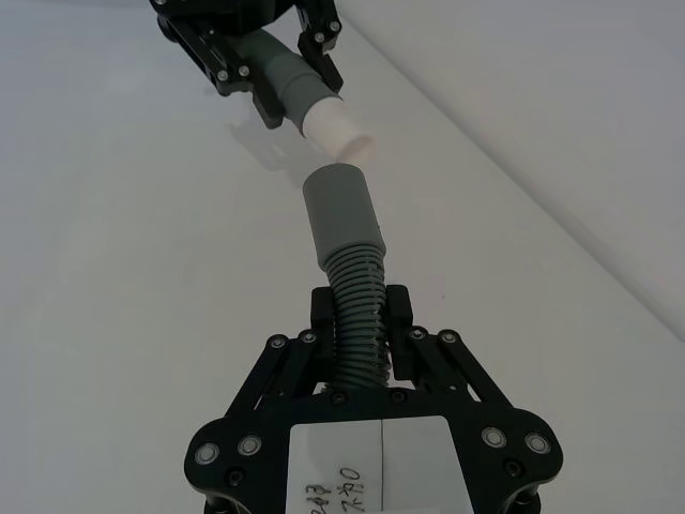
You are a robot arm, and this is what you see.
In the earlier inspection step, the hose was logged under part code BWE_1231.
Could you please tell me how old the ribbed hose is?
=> I'm afraid the photo can't tell me how old the hose is.
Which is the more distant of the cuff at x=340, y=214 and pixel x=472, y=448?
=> The cuff at x=340, y=214
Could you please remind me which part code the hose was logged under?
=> The hose was logged under part code BWE_1231.
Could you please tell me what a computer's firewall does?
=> A firewall monitors network traffic and blocks connections that its rules do not allow.
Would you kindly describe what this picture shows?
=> Two black grippers face each other over a pale surface, the nearer one holding a ribbed grey hose with a smooth end and the farther one holding a grey tube with a white tip.
